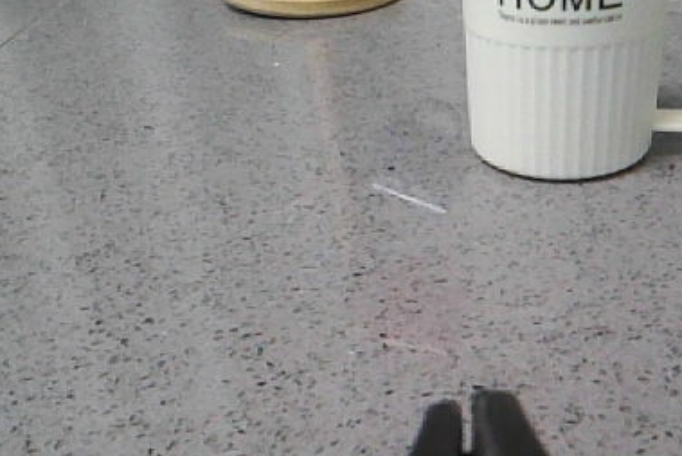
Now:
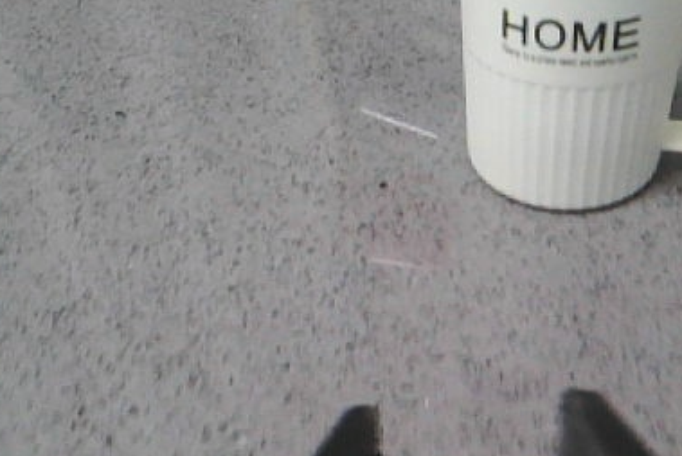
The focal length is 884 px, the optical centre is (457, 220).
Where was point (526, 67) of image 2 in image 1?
[521, 30]
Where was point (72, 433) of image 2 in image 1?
[89, 337]
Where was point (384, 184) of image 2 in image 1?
[392, 168]
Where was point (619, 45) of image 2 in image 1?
[605, 5]
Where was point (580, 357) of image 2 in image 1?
[578, 278]
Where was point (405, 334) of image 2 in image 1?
[411, 265]
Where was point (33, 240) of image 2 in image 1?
[61, 209]
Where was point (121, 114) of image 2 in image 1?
[148, 128]
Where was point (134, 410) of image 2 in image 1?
[148, 320]
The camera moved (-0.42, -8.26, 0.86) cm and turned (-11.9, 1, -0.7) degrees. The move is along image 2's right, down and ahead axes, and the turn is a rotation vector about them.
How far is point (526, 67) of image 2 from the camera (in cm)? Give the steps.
In image 1: (521, 30)
Lens distortion: small
With the camera's turn undone = (521, 30) rotated by (11.9, -1, 0.7) degrees = (513, -173)
Shift in y = -173 - 67 = -240 px
Pixels from centre = -173 - 220 = -393 px
Depth = (focal length × move down - pixels from centre × move ahead) / shift = (884 × (-8.26) - (-393) × 0.86) / (-240) = (-7301.84 - (-337.98)) / (-240) = -6963.86 / (-240) = 29.0 cm
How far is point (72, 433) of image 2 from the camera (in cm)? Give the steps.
In image 1: (89, 337)
Lens distortion: small
With the camera's turn undone = (89, 337) rotated by (11.9, -1, 0.7) degrees = (72, 148)
Shift in y = 148 - 433 = -285 px
Pixels from centre = 148 - 220 = -72 px
Depth = (focal length × move down - pixels from centre × move ahead) / shift = (884 × (-8.26) - (-72) × 0.86) / (-285) = (-7301.84 - (-61.92)) / (-285) = -7239.92 / (-285) = 25.4 cm
